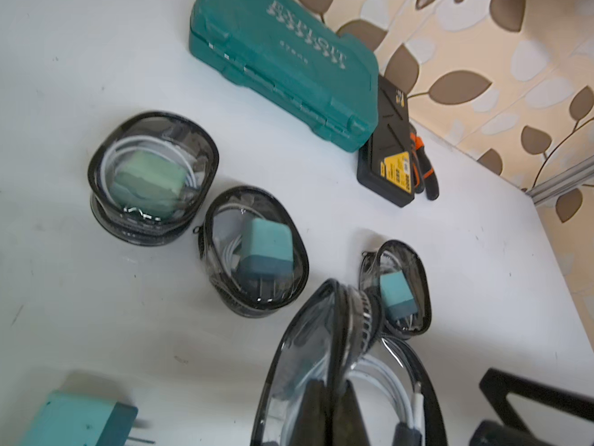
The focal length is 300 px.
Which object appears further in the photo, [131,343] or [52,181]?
[52,181]

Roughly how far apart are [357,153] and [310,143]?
8.2cm

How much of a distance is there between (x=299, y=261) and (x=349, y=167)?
0.625 feet

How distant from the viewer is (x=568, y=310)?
1.805 feet

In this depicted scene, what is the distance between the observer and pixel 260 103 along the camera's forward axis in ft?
1.24

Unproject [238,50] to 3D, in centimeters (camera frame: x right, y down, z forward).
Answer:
(-6.1, -17.6, 33.7)

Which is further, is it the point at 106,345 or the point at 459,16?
the point at 459,16

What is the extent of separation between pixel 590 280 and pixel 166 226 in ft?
2.86

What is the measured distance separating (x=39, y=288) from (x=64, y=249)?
2.7cm

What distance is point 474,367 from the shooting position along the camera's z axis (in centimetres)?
35.5

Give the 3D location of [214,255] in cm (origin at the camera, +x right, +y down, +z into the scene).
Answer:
(-6.0, 2.3, 23.6)

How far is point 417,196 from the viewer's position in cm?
46.2

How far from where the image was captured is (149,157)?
0.811 feet

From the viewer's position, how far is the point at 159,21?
1.173 ft

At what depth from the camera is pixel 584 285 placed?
0.62 meters

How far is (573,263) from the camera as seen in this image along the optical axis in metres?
0.66

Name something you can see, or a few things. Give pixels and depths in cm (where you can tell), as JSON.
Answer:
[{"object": "open clear pouch", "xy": [300, 376]}, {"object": "loose teal plug adapter", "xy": [64, 442], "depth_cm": 16.3}]

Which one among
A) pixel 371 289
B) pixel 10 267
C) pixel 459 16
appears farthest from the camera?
pixel 459 16
